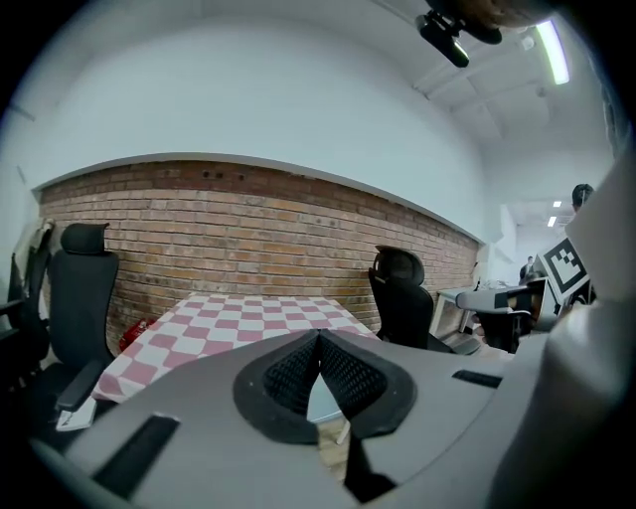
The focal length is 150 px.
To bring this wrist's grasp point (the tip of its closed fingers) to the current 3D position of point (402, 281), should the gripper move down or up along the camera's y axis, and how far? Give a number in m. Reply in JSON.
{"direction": "down", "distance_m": 0.059}

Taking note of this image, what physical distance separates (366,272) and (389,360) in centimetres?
96.3

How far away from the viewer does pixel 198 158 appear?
53.9cm

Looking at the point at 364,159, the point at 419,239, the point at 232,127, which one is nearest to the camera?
the point at 232,127

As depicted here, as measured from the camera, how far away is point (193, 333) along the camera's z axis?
1.198 ft

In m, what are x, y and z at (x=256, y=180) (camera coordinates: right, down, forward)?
(-0.315, -0.395, 0.712)

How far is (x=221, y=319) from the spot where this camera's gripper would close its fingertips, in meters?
0.56

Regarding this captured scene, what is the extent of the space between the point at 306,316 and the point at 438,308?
1.57m

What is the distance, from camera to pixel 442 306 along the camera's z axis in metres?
1.29

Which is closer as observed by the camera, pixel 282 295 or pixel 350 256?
pixel 282 295

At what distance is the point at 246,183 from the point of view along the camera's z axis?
0.70m

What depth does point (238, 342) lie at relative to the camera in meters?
0.39

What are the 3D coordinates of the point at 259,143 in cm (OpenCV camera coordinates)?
(-26.3, -51.7, 57.6)

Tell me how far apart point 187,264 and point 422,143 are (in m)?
1.83

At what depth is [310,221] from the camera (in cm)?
82.5

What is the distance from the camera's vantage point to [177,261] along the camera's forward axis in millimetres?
621

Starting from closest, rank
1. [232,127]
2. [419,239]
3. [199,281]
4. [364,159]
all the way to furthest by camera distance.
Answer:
[232,127]
[199,281]
[364,159]
[419,239]

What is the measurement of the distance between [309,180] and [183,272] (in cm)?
85.5

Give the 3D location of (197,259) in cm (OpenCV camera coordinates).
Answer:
(-61.7, 2.3, 65.7)

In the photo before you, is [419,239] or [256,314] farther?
[419,239]

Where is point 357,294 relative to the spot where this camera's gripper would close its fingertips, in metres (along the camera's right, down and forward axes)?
(0.262, 0.210, 0.860)

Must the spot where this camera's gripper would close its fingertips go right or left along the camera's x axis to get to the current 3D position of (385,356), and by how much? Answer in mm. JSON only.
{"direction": "right", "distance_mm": 27}

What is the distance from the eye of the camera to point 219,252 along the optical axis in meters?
0.69

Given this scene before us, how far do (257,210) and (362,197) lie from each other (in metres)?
0.64

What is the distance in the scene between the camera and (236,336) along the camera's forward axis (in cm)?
41.3

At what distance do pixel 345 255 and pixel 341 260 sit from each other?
0.04 metres

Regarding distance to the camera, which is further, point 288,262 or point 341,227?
point 341,227
